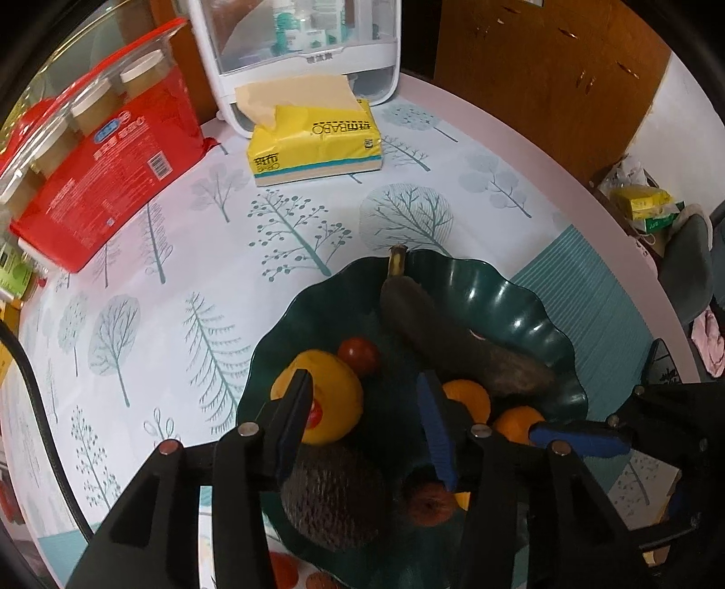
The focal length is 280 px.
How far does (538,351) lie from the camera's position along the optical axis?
0.567ft

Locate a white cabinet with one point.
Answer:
[299, 55]

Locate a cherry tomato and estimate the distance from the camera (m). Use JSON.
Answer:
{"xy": [359, 356], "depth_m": 0.168}

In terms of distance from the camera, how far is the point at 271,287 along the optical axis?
220 millimetres

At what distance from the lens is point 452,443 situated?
73 millimetres

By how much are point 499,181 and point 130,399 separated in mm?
446

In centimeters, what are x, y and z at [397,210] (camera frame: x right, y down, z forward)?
(3.4, -9.0, 24.9)

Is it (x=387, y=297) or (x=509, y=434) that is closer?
(x=509, y=434)

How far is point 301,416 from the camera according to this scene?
9.8cm

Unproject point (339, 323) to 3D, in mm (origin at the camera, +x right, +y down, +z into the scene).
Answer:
(-15, 12, 191)

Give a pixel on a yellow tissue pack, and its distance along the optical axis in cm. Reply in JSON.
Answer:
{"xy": [317, 141], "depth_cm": 23.0}

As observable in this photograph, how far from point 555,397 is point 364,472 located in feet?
0.482

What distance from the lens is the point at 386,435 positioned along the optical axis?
6.55 inches

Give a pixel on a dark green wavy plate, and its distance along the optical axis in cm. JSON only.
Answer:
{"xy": [521, 317], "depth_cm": 18.1}

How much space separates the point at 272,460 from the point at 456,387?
0.360 ft

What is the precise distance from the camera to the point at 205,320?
210 millimetres

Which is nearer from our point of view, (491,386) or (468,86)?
(491,386)

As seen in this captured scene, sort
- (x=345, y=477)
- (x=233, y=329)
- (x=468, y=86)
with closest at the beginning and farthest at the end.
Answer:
(x=345, y=477) → (x=233, y=329) → (x=468, y=86)

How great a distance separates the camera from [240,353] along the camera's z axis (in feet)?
0.650

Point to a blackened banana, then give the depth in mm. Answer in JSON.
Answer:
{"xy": [435, 326], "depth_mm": 165}

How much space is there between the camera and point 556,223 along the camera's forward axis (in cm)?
24.7

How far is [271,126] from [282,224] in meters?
0.104

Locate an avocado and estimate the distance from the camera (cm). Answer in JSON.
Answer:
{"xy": [335, 499], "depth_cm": 10.5}
